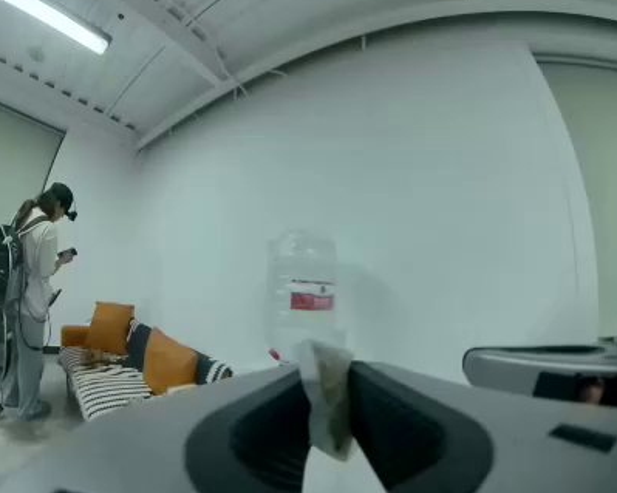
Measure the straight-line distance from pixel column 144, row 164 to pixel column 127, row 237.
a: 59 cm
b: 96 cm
b
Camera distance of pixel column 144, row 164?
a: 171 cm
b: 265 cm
b
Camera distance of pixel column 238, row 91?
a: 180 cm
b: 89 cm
a
